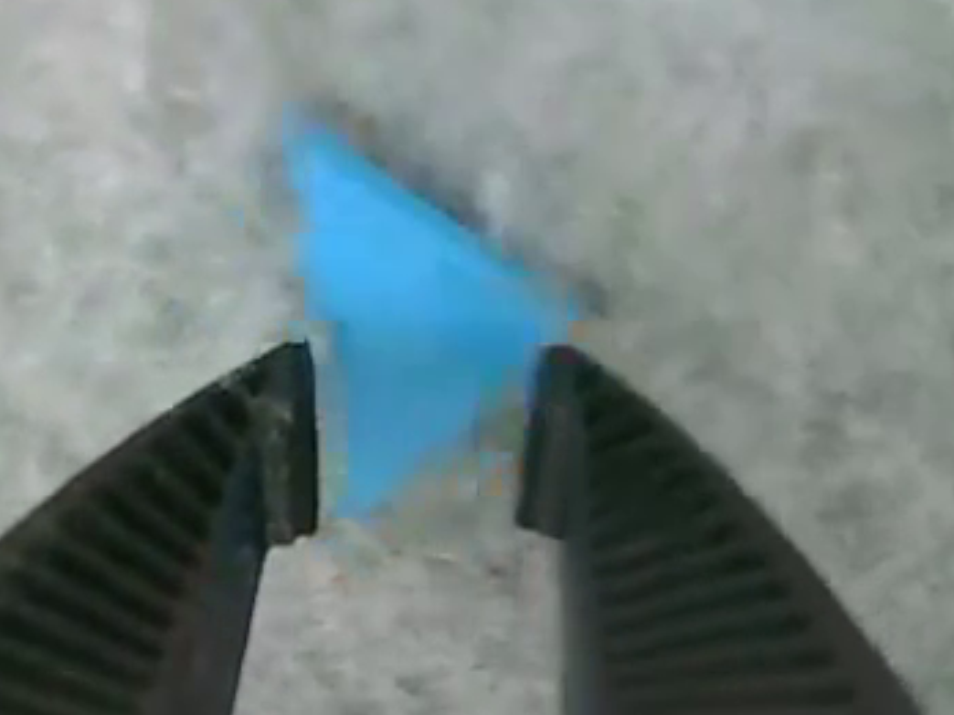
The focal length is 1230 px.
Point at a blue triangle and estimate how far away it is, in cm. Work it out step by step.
Position in the image: (401, 297)
Opposite edges: (308, 314), (545, 282)
Apparent span = sqrt((545 - 308)**2 + (314 - 282)**2) = 239 px
Physical span ~ 2.5 cm
Distance = focal length * physical span / apparent span = 1230 * 2.5 / 239 = 12.9 cm
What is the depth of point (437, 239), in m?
0.12
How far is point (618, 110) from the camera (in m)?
0.12
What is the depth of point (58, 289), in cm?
13.0
